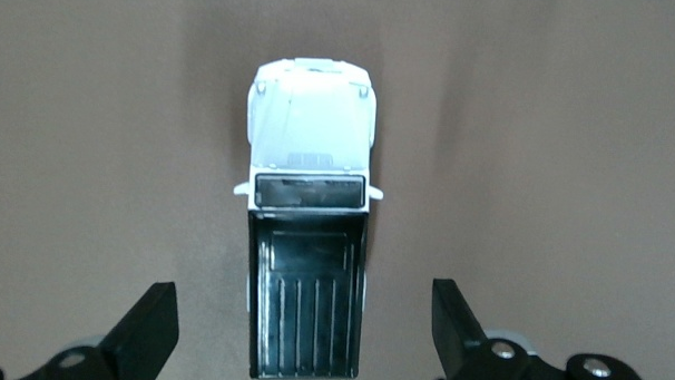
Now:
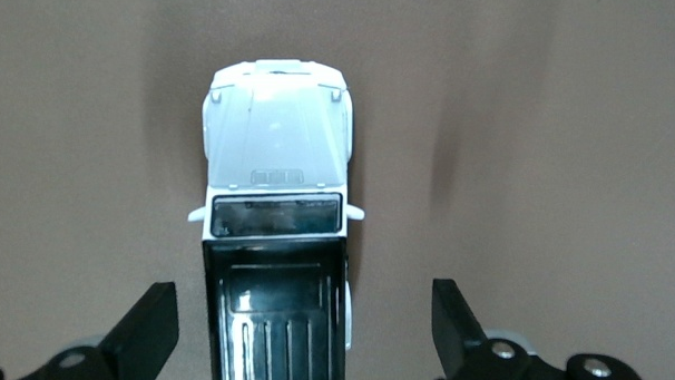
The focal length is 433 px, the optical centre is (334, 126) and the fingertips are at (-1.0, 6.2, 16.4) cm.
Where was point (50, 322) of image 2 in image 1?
[101, 281]
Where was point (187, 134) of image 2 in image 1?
[227, 116]
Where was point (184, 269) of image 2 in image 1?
[219, 237]
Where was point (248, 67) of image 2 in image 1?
[289, 64]
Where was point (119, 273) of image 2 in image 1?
[163, 239]
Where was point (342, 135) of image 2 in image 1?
[367, 126]
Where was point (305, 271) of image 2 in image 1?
[333, 239]
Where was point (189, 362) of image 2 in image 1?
[219, 320]
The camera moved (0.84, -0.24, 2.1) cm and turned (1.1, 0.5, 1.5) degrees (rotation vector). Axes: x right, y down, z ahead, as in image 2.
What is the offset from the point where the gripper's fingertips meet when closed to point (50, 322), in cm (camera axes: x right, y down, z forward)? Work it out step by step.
In image 1: (101, 281)
Lens distortion: small
Without the rotation = (101, 281) rotated by (-1.1, -0.5, -1.5) degrees = (99, 297)
Shift in x = 99 - 50 = 49 px
Pixels from centre = 99 - 334 = -235 px
Depth = (focal length * move right - pixels from centre * move ahead) / shift = (433 * 0.84 - (-235) * 2.1) / 49 = (363.72 - (-493.5)) / 49 = 857.22 / 49 = 17.5 cm
Right of the camera = (x - centre x) * depth / focal length = (50 - 334) * 17.5 / 433 = -11.5 cm
Down from the camera = (y - centre y) * depth / focal length = (322 - 126) * 17.5 / 433 = 7.9 cm
From the fingertips = (right, down, depth) - fingertips = (-11.5, 7.9, 17.5) - (-1.0, 6.2, 16.4) = (-10.5, 1.7, 1.1) cm
Would closing now pinch that exact spot? no
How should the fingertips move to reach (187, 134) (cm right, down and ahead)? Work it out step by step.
In image 1: (227, 116)
Lens distortion: small
Without the rotation = (227, 116) rotated by (-1.1, -0.5, -1.5) degrees = (223, 127)
Shift in x = 223 - 187 = 36 px
Pixels from centre = 223 - 334 = -111 px
Depth = (focal length * move right - pixels from centre * move ahead) / shift = (433 * 0.84 - (-111) * 2.1) / 36 = (363.72 - (-233.1)) / 36 = 596.82 / 36 = 16.6 cm
Right of the camera = (x - centre x) * depth / focal length = (187 - 334) * 16.6 / 433 = -5.6 cm
Down from the camera = (y - centre y) * depth / focal length = (134 - 126) * 16.6 / 433 = 0.3 cm
From the fingertips = (right, down, depth) - fingertips = (-5.6, 0.3, 16.6) - (-1.0, 6.2, 16.4) = (-4.6, -5.9, 0.2) cm
Would closing now pinch that exact spot? no
